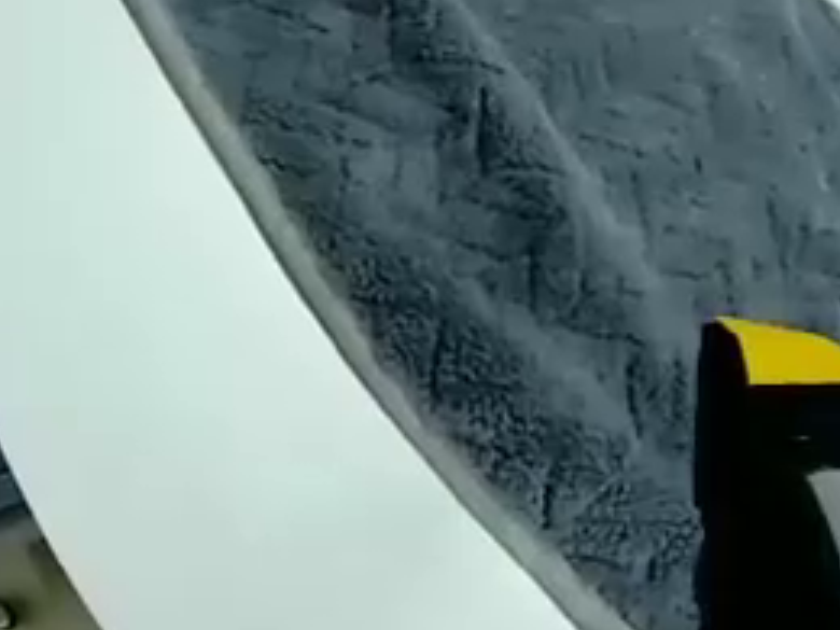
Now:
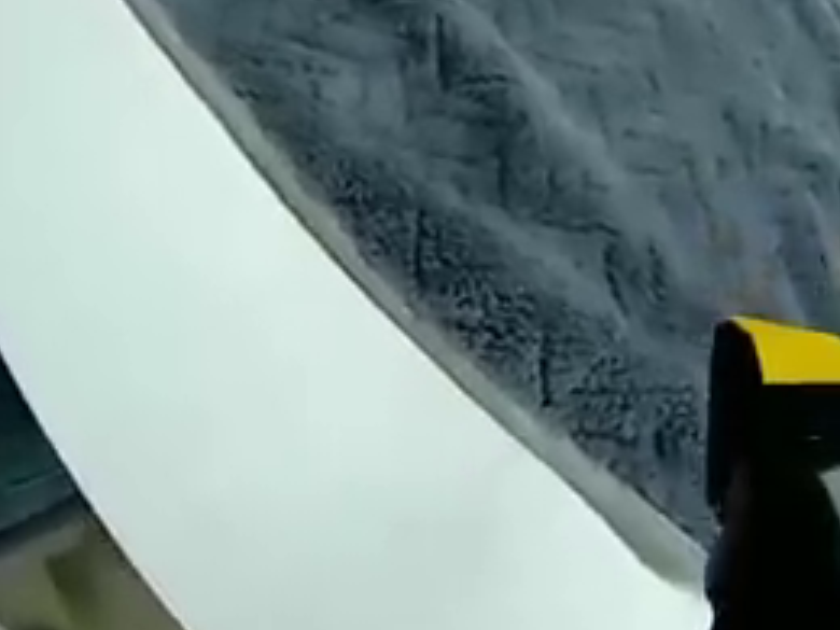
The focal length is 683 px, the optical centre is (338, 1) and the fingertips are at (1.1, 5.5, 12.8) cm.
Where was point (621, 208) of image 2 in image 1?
[652, 317]
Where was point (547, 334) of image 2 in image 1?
[557, 460]
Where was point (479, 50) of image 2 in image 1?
[523, 130]
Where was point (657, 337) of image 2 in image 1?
[666, 456]
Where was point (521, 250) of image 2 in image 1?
[542, 365]
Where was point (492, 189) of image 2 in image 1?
[520, 287]
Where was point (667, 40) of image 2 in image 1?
[716, 119]
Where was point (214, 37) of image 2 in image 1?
[241, 91]
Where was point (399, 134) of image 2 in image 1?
[429, 219]
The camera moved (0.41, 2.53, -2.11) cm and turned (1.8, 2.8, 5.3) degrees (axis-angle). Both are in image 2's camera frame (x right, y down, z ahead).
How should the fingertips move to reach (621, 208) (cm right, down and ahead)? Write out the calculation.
Match in image 1: (652, 317)
Lens distortion: too large to triangulate
Depth ≈ 19.3 cm
Right of the camera ≈ 8.8 cm
Down from the camera ≈ 6.4 cm
From the fingertips = (right, down, depth) − fingertips = (8.8, 6.4, 19.3) − (1.1, 5.5, 12.8) = (7.7, 0.9, 6.5) cm
Between the fingers? no
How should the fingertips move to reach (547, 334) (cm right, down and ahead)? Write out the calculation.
Match in image 1: (557, 460)
Lens distortion: too large to triangulate
Depth ≈ 16.0 cm
Right of the camera ≈ 5.5 cm
Down from the camera ≈ 8.8 cm
From the fingertips = (right, down, depth) − fingertips = (5.5, 8.8, 16.0) − (1.1, 5.5, 12.8) = (4.4, 3.3, 3.2) cm
Between the fingers? no
